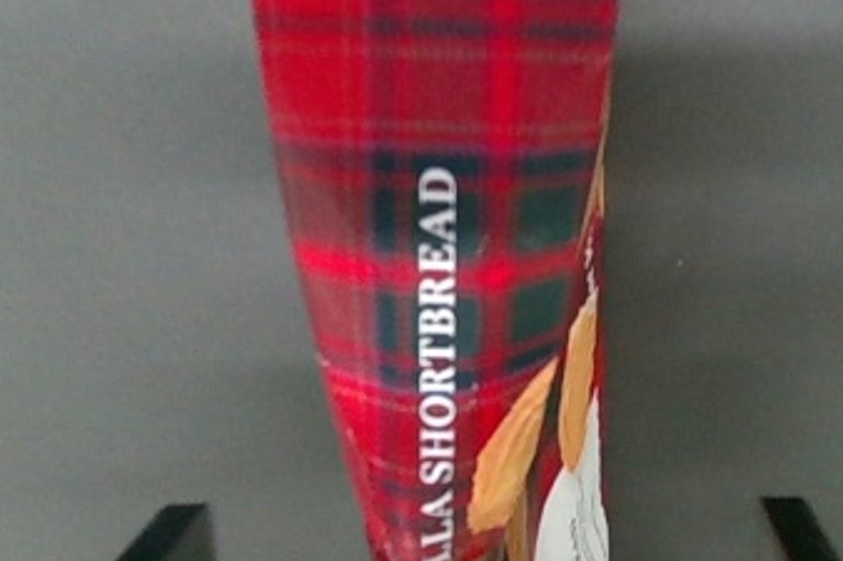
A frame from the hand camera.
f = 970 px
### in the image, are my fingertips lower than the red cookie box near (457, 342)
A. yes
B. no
A.

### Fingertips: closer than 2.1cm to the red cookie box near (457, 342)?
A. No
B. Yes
A.

